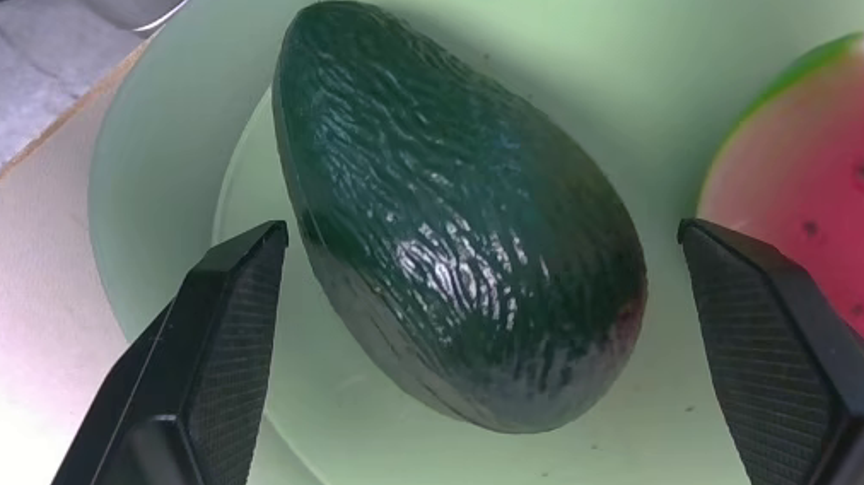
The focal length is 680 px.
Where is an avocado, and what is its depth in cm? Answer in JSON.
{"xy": [475, 253], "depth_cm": 10.9}
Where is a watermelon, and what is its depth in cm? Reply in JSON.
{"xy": [827, 173], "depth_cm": 11.6}
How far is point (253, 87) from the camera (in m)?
0.153
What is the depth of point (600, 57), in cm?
16.9
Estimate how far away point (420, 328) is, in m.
0.112
